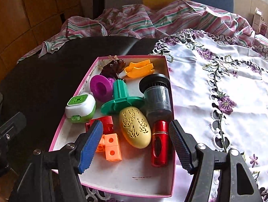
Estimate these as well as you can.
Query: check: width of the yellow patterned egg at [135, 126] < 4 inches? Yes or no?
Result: yes
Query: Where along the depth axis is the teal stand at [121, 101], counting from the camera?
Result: about 7.8 inches
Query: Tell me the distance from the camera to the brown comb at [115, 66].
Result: about 9.9 inches
